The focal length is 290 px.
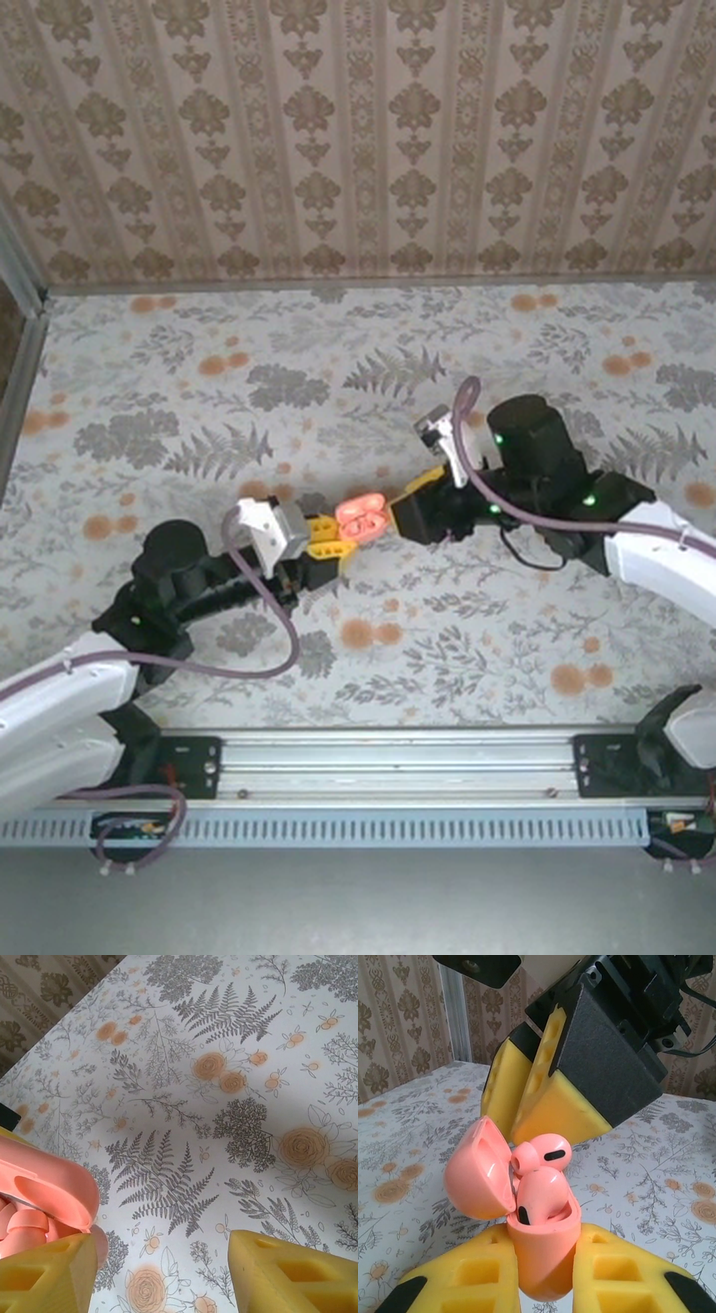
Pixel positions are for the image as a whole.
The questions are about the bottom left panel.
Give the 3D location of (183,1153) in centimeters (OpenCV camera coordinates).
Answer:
(0.4, 2.1, 31.6)

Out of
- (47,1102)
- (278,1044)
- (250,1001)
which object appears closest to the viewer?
(278,1044)

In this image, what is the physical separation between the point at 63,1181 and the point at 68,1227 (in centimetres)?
2.5

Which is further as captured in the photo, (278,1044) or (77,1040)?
(77,1040)

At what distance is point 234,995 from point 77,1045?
10.71 inches

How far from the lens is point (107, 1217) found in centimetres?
31.7

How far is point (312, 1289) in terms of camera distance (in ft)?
0.20

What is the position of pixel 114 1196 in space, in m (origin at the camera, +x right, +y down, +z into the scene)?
(-0.073, 0.071, 0.326)

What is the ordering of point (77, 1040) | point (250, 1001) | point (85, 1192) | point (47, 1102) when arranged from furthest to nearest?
point (77, 1040)
point (47, 1102)
point (250, 1001)
point (85, 1192)

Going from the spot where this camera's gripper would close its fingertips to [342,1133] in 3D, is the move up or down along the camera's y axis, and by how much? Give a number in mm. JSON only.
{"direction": "up", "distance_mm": 36}

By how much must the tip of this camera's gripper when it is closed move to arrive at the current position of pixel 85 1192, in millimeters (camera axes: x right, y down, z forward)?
(-26, -15, 5)

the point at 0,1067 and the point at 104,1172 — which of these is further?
the point at 0,1067

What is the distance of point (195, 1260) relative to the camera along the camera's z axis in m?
0.26

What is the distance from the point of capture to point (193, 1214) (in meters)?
0.28

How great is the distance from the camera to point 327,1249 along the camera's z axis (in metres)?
0.23

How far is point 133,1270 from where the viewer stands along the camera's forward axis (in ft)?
0.92

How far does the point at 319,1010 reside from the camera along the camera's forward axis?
1.079 ft

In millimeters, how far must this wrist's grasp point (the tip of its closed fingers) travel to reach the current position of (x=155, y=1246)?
203

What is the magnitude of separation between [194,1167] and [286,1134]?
0.09m

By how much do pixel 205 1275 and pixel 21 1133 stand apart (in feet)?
1.18

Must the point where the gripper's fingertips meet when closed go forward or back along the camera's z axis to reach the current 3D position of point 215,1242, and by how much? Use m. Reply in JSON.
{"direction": "forward", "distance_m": 0.170}

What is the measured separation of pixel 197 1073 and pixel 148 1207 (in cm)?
16.9

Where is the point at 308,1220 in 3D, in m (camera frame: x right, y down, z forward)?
(0.105, 0.070, 0.243)

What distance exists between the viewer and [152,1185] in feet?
1.03

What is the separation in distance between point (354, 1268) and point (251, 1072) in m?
0.28

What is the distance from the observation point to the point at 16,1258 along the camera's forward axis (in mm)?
71

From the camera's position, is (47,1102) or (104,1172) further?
(47,1102)
